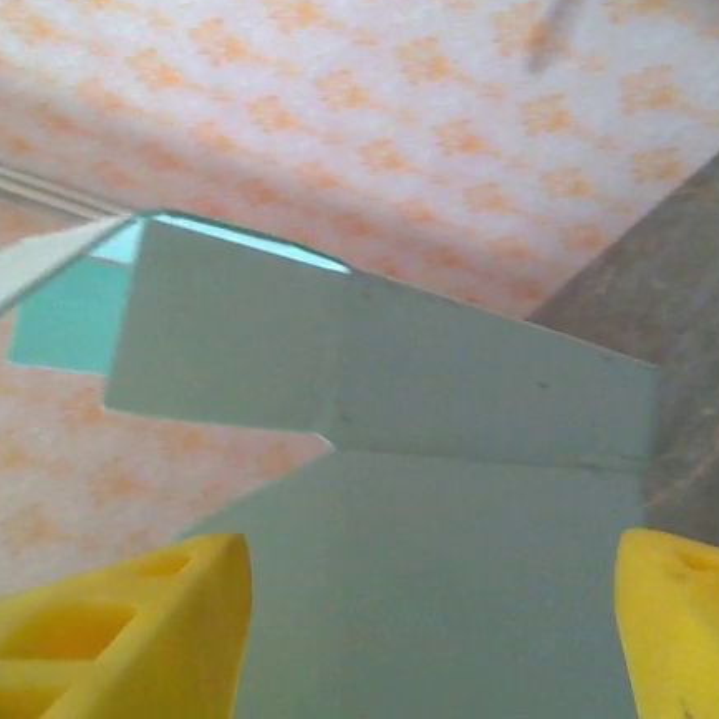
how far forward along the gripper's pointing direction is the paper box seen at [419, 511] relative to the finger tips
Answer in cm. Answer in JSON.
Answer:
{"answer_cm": 5.5}
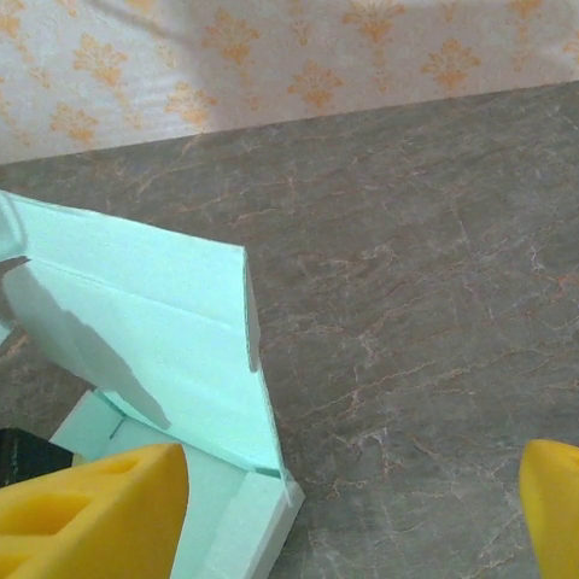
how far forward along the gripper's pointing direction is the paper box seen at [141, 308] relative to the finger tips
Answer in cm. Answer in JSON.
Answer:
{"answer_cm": 12.2}
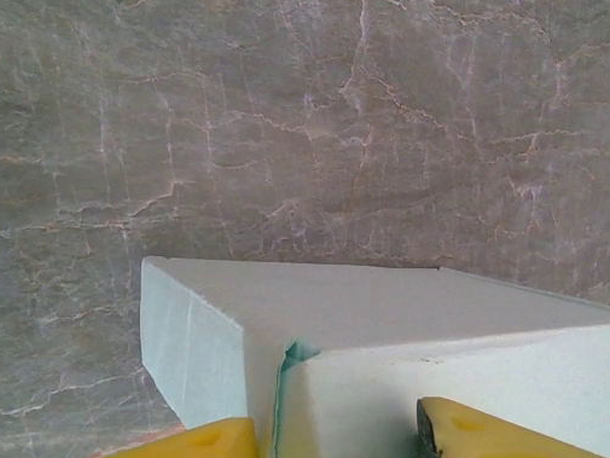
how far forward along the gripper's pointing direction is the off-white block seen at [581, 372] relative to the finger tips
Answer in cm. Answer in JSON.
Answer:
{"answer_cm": 3.6}
